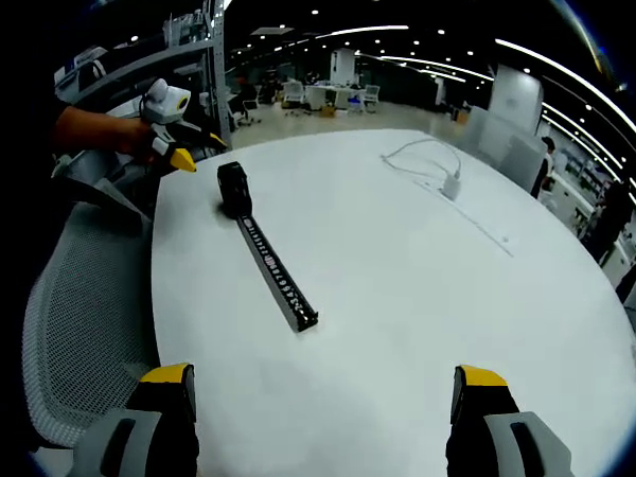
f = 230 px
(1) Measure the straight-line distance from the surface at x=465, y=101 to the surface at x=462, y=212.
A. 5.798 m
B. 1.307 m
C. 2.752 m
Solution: A.
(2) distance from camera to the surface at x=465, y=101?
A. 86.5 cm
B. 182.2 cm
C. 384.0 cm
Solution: C.
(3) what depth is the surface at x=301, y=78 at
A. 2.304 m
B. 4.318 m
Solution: B.
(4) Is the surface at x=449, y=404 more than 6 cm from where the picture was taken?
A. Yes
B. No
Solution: A.
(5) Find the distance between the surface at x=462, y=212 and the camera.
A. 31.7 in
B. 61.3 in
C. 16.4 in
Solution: C.
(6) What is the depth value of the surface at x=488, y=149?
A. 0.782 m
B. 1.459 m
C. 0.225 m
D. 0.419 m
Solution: A.
